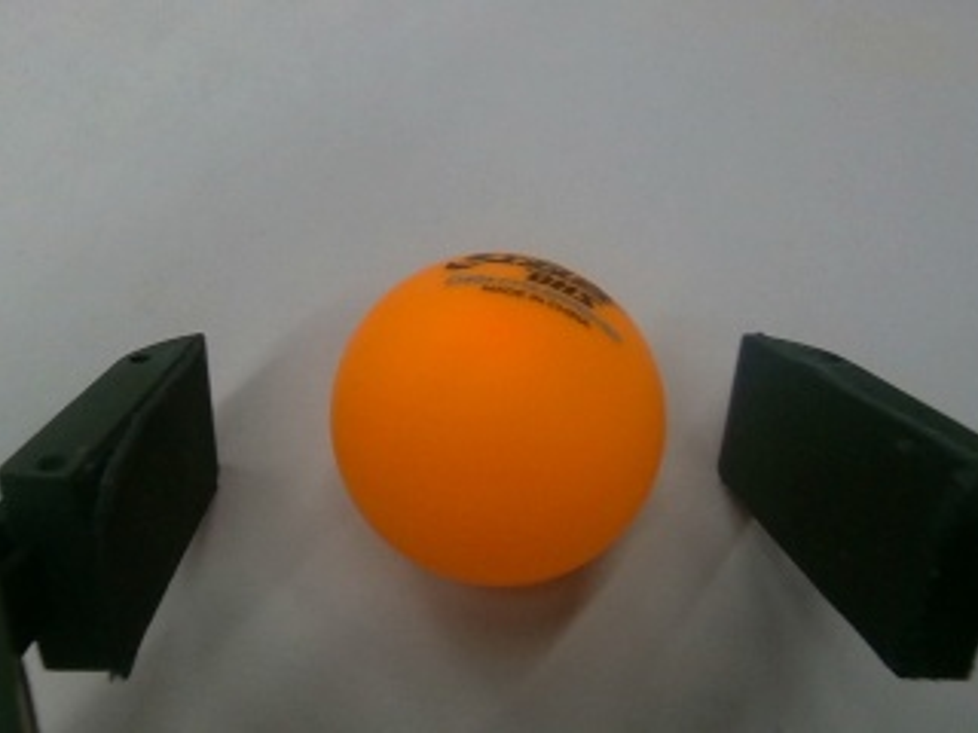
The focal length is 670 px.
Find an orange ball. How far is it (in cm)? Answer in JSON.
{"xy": [502, 404], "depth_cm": 6.9}
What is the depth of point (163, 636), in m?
0.092
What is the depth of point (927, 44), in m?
0.142
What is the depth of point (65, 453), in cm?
6.1
